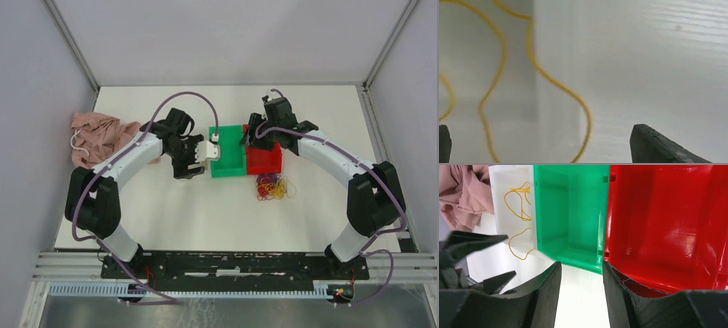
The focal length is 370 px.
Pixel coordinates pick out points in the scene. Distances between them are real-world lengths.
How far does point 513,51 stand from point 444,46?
0.04 metres

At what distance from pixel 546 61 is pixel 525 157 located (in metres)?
0.07

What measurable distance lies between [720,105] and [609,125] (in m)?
0.07

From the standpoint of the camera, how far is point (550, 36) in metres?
0.21

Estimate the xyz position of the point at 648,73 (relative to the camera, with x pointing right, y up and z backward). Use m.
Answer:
(0.038, 0.005, -0.224)

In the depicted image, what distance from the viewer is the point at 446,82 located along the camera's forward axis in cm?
22.9

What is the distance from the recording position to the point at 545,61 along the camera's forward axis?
0.22 metres

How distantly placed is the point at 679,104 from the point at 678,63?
0.090 feet

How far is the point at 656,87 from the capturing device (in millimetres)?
228

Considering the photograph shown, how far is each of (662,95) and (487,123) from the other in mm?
114

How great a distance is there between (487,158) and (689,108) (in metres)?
0.14

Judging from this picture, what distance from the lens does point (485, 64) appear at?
0.733 ft

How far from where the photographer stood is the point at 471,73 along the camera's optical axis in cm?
22.6

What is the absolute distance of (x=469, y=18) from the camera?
212 millimetres

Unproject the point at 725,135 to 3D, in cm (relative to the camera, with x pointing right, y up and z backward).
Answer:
(8.7, -3.4, -23.9)

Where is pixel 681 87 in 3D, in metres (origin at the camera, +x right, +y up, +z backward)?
(0.058, -0.004, -0.227)

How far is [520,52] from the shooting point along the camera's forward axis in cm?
22.0

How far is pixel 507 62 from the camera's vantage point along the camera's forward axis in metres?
0.22
